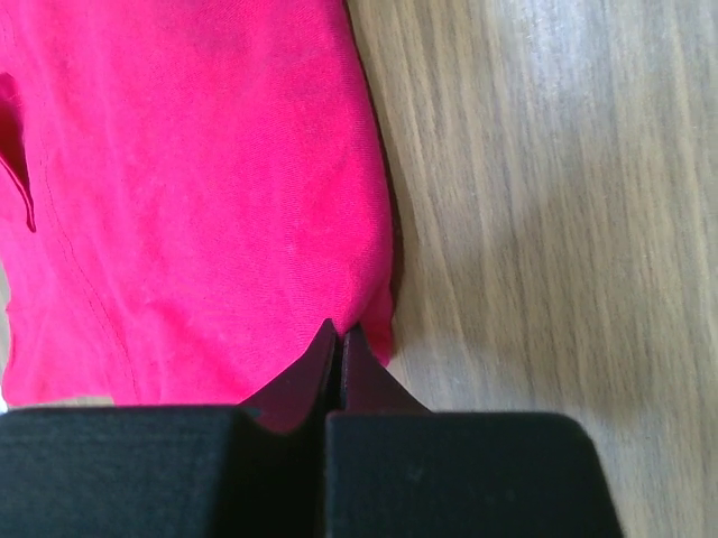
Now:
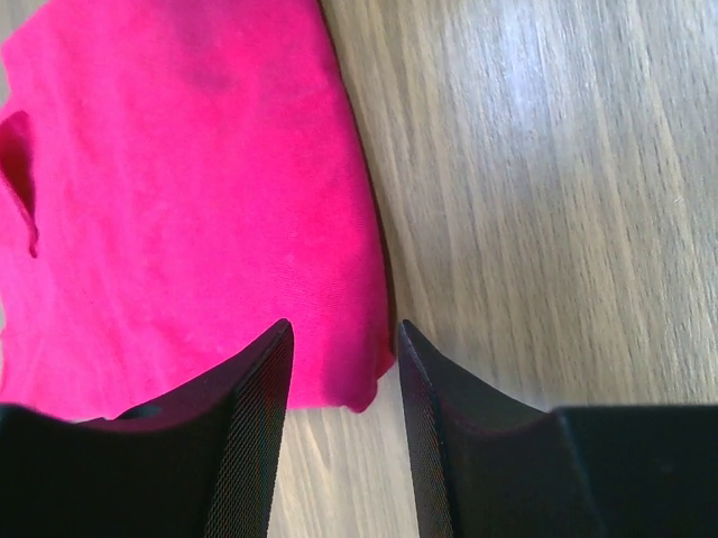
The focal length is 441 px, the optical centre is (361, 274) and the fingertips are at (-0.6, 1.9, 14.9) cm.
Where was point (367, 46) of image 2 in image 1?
out of view
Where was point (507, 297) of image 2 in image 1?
[548, 294]
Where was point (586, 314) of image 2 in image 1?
[643, 317]
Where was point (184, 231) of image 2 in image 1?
[182, 211]
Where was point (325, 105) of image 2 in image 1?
[332, 71]
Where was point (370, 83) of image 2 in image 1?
[389, 37]
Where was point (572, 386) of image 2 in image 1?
[622, 397]
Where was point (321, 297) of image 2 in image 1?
[326, 291]
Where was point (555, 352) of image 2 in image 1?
[603, 358]
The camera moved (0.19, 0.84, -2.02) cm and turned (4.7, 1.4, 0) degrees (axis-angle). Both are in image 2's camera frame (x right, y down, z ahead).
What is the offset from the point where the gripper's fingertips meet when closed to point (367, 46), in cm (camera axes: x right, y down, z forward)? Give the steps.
In image 1: out of view, so can't triangulate
Depth by eye ≈ 16.2 cm
Right of the camera = (x - centre x) · depth / focal length = (367 - 361) · 16.2 / 441 = 0.2 cm
Down from the camera = (y - centre y) · depth / focal length = (46 - 274) · 16.2 / 441 = -8.4 cm
Offset = (right, down, depth) - fingertips = (0.2, -8.4, 16.2) - (-0.6, 1.9, 14.9) = (0.8, -10.3, 1.3) cm
Between the fingers? no
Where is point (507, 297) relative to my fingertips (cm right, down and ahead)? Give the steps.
In image 1: (548, 294)
Lens distortion: small
Corrected for the turn = (548, 294) rotated by (-4.7, -1.4, 0) degrees = (537, 330)
Disparity in y = 330 - 297 = 33 px
Pixels from centre = 330 - 274 = 56 px
Depth = (focal length · move down - pixels from centre · move ahead) / disparity = (441 · 0.84 - 56 · (-2.02)) / 33 = (370.44 - (-113.12)) / 33 = 483.56 / 33 = 14.7 cm
Right of the camera = (x - centre x) · depth / focal length = (507 - 361) · 14.7 / 441 = 4.9 cm
Down from the camera = (y - centre y) · depth / focal length = (297 - 274) · 14.7 / 441 = 0.8 cm
Offset = (right, down, depth) - fingertips = (4.9, 0.8, 14.7) - (-0.6, 1.9, 14.9) = (5.5, -1.1, -0.2) cm
Between the fingers? no
